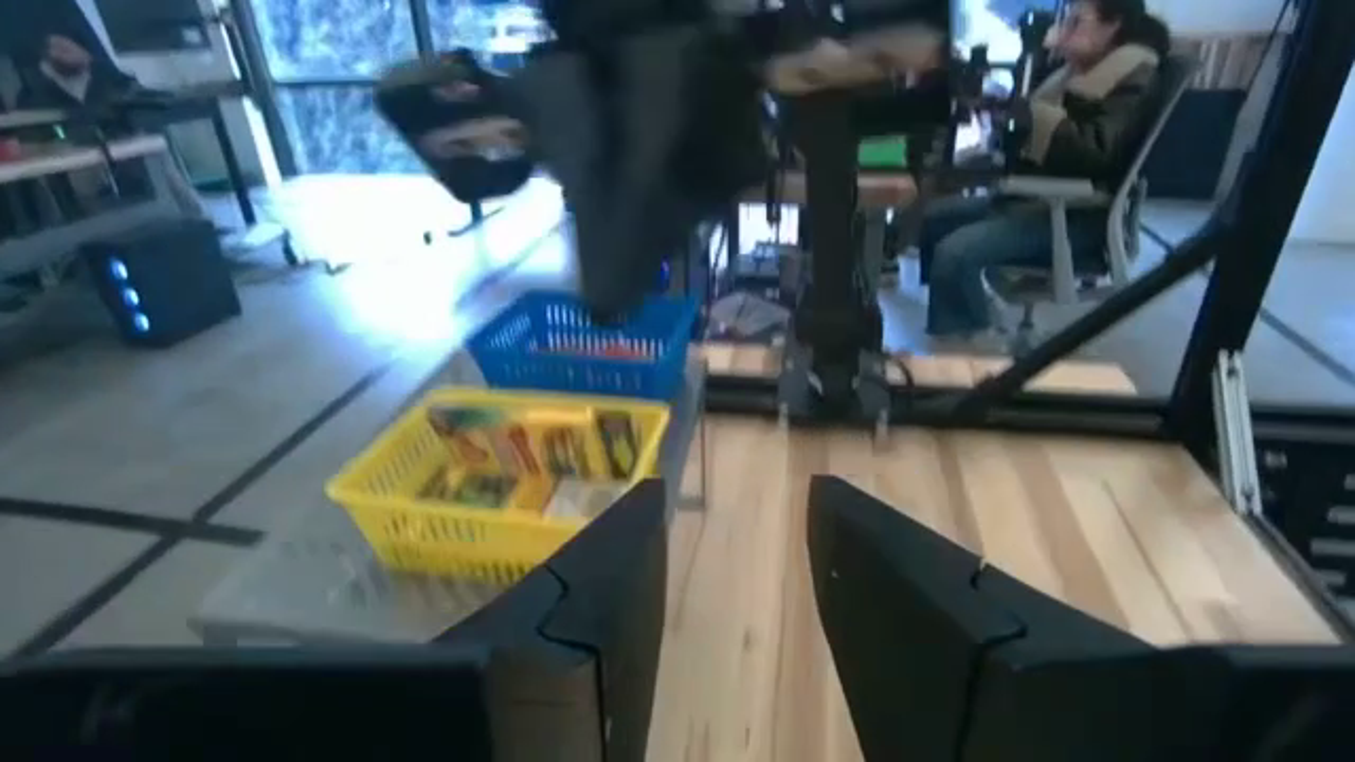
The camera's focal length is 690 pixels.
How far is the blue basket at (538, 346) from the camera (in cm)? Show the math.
True size ≈ 15.5 cm
Edge pixels: (478, 334), (686, 351)
Apparent size = √((686 − 478)² + (351 − 334)²) = 209 px
Distance = focal length × true size / apparent size = 690 × 15.5 / 209 = 51.2 cm
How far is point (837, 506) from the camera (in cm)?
9.3
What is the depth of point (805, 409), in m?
0.77
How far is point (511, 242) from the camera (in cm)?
438.6
